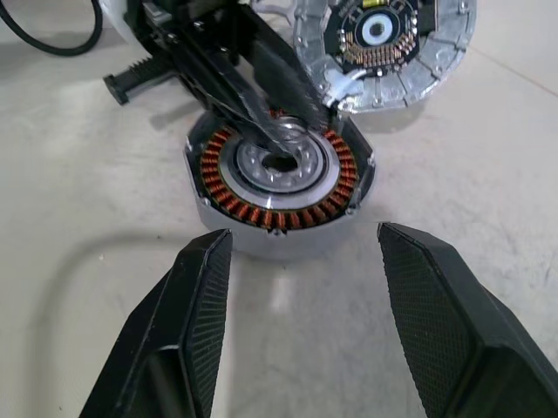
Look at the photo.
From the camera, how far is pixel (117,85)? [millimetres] 160
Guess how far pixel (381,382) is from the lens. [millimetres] 116
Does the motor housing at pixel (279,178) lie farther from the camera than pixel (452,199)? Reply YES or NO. NO
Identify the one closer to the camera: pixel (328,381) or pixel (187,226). pixel (328,381)
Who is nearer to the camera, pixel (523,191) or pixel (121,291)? pixel (121,291)
